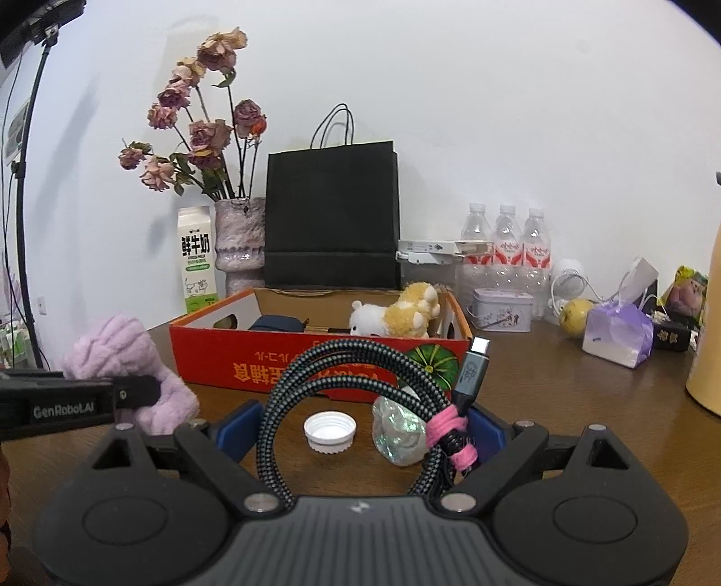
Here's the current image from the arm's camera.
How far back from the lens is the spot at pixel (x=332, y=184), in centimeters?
Around 56.5 centimeters.

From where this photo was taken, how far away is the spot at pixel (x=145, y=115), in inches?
Maybe 27.5 inches.

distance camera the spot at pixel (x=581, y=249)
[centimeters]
Roughly 59.4 centimeters from the viewpoint.

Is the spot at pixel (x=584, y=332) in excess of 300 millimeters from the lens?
Yes.

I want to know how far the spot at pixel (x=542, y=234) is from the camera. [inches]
It's about 22.7 inches away.

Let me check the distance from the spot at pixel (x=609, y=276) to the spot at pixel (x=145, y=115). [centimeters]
approx 131.6 centimeters

